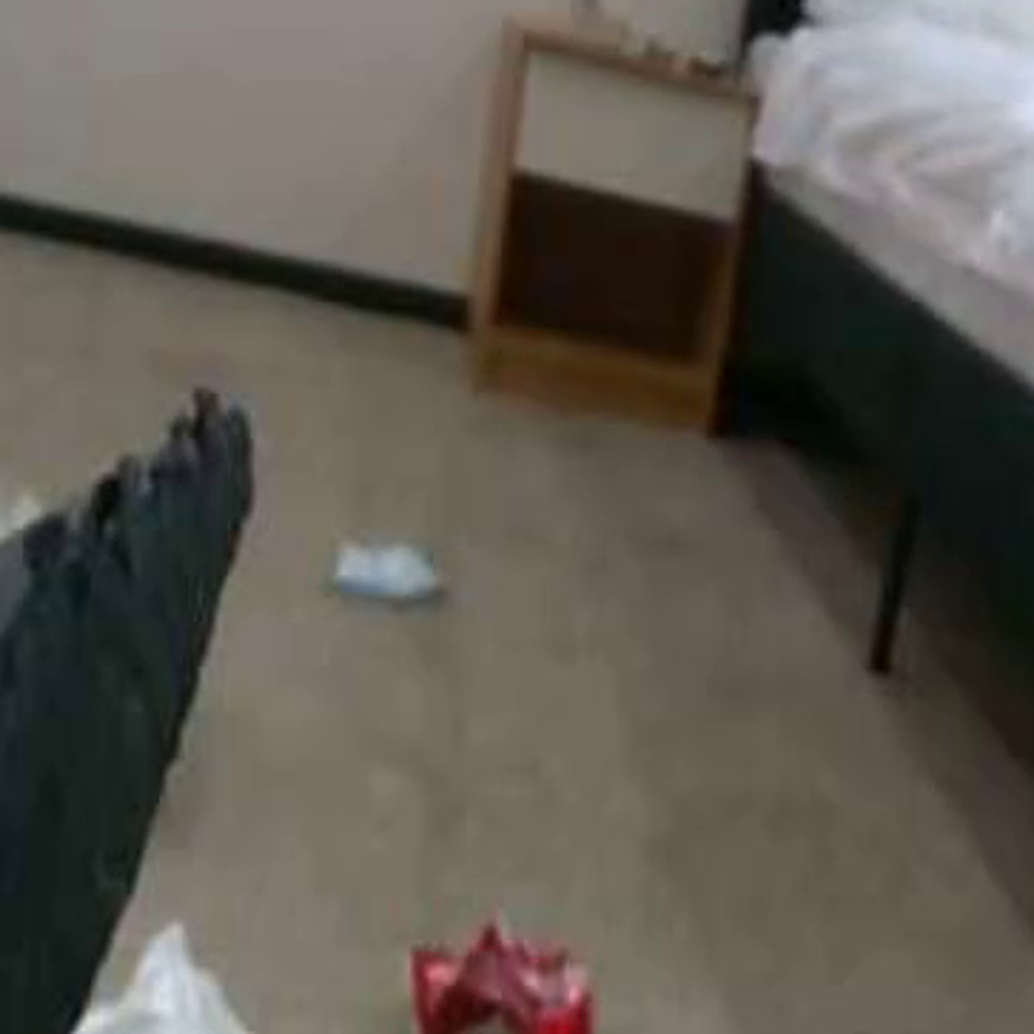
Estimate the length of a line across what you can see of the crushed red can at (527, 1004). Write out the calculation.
Actual size ≈ 12.2 cm
Endpoints: (411, 986), (594, 1015)
Apparent size = √((594 - 411)² + (1015 - 986)²) = 185 px
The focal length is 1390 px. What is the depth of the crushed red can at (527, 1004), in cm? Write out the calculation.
Depth = focal length · actual size / apparent size = 1390 · 12.2 / 185 = 91.7 cm
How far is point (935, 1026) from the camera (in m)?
1.097
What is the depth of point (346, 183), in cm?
242.7
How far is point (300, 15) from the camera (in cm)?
235.5
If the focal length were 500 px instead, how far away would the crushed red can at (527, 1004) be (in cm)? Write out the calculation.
Depth = focal length · actual size / apparent size = 500 · 12.2 / 185 = 33.0 cm
